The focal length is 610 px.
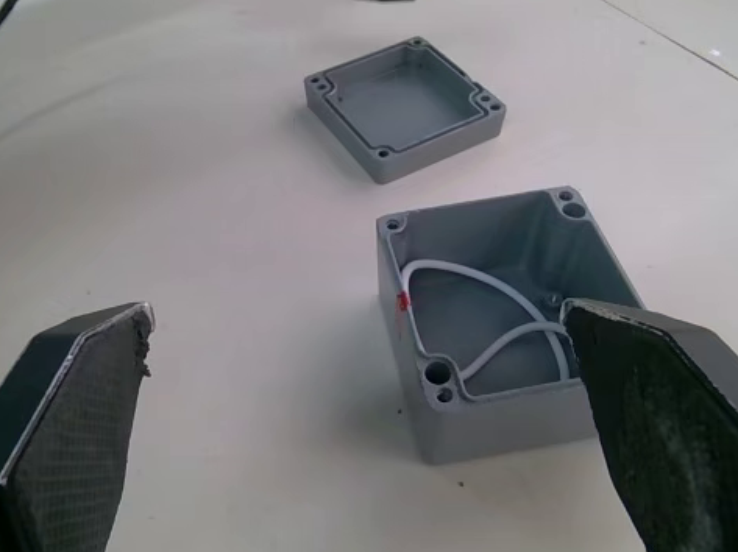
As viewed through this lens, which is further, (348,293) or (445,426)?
(348,293)

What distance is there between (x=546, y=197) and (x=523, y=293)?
0.04m

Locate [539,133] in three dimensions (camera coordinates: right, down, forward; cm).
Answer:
(8.1, -6.8, 30.1)

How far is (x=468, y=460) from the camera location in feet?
0.65

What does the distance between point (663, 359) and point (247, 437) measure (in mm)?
156

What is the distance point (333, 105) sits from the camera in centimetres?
30.2

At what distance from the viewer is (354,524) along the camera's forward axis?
0.19 meters

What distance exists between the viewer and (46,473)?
0.06 metres

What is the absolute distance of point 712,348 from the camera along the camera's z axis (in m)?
0.08

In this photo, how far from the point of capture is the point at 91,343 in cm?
7.5

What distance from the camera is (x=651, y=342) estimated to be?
0.08m

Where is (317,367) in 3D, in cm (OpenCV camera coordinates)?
(-1.9, 3.3, 22.2)

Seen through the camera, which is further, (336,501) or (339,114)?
(339,114)

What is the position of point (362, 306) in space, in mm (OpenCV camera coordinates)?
(-3, 12, 239)

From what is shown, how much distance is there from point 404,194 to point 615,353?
195 millimetres

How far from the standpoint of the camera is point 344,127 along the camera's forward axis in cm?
29.5

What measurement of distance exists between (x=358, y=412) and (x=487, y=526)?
55 millimetres

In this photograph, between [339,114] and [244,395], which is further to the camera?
[339,114]

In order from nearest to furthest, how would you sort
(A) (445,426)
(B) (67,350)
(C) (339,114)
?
(B) (67,350)
(A) (445,426)
(C) (339,114)

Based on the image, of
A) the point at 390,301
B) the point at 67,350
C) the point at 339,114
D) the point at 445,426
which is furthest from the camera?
the point at 339,114

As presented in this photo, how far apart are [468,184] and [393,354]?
0.10 metres

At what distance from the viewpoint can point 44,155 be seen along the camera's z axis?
310 millimetres

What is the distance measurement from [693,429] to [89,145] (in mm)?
315
